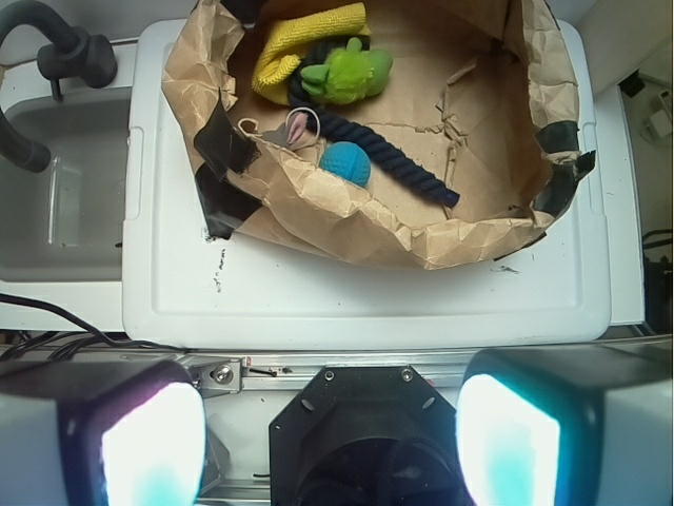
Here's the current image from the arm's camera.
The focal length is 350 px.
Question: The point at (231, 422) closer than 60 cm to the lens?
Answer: yes

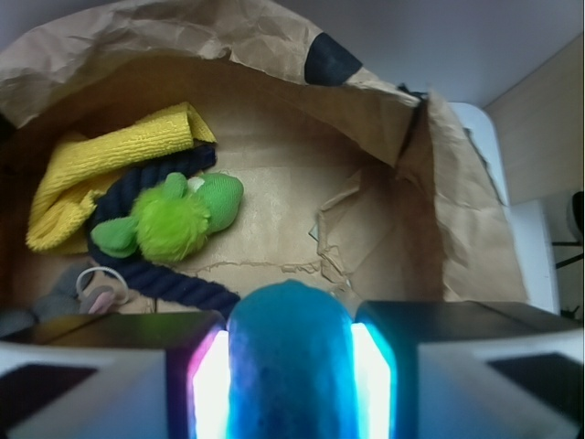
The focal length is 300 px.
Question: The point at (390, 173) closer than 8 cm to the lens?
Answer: no

